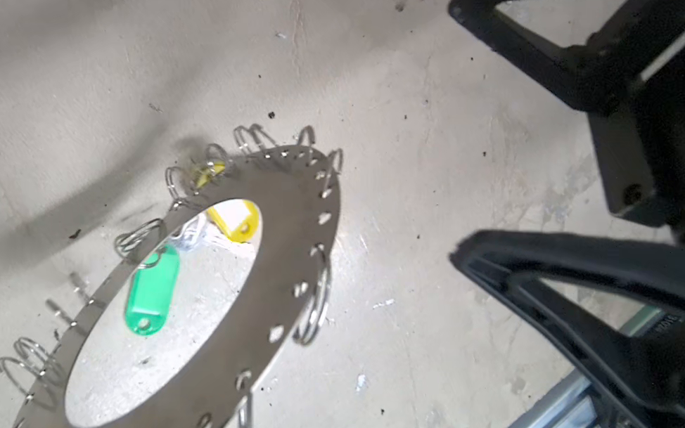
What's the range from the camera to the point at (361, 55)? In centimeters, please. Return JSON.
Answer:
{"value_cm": 28.1}
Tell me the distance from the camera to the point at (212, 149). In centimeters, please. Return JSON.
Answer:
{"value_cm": 24.4}
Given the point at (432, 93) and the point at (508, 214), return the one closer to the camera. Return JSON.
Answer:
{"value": "point at (432, 93)"}
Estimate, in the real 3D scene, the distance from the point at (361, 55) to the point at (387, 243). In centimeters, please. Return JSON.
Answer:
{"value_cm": 10.9}
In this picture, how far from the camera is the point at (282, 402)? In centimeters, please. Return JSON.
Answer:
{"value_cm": 29.0}
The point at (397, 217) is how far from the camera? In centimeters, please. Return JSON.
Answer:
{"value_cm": 31.1}
